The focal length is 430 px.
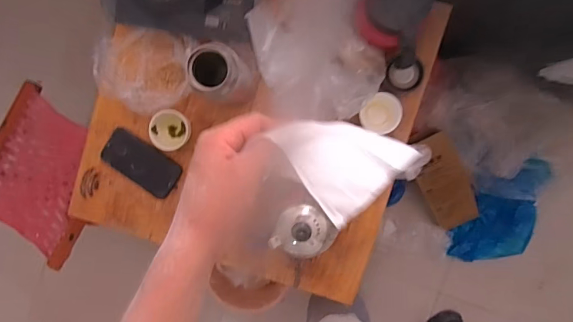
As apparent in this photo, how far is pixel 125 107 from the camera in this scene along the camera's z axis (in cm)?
83.5

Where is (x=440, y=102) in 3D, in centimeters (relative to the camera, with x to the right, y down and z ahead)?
(37.0, -14.0, 102.9)

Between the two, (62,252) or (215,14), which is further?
(62,252)

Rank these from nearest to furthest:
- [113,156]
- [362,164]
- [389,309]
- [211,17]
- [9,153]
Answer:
[362,164] < [211,17] < [113,156] < [9,153] < [389,309]

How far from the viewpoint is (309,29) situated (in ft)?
2.569

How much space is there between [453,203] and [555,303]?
474 millimetres

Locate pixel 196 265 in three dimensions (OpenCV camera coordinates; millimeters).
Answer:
(-74, 86, 353)

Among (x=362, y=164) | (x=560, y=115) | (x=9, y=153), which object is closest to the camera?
(x=362, y=164)

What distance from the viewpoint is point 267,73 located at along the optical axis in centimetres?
81.3

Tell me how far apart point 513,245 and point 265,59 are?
3.343ft

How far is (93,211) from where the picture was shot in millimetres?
865

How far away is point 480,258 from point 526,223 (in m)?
0.175

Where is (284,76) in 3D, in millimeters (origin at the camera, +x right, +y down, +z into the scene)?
(-4, -161, 812)

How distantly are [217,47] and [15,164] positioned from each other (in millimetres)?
676

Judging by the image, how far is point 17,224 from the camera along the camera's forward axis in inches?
40.77

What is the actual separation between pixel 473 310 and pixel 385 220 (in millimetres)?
404

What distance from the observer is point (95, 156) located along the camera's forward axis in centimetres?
85.0

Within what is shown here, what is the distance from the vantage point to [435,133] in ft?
3.672

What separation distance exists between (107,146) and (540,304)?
133.9 centimetres

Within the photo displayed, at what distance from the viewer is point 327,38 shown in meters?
0.774

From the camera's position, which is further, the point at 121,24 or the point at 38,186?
the point at 38,186

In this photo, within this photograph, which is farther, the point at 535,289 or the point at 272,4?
the point at 535,289

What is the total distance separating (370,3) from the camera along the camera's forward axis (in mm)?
658
